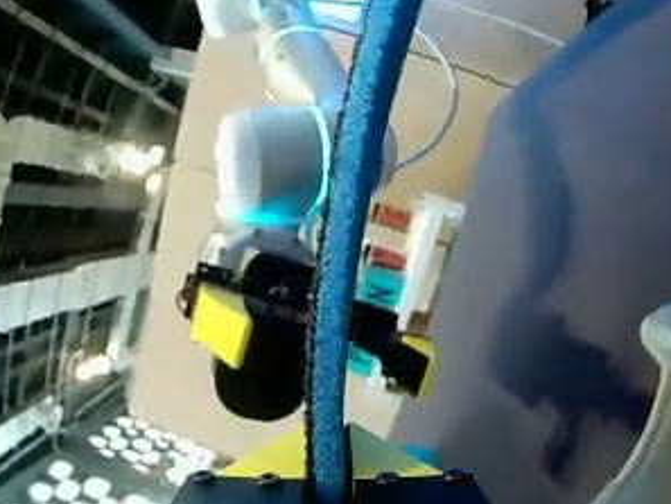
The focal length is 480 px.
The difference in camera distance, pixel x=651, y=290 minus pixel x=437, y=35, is -1.79 m.
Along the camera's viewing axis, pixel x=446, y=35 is 2.10 m out.
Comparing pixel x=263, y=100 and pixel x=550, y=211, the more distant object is pixel x=263, y=100.
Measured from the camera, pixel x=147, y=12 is 5.39 m away.
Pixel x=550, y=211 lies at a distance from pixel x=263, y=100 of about 1.81 m.
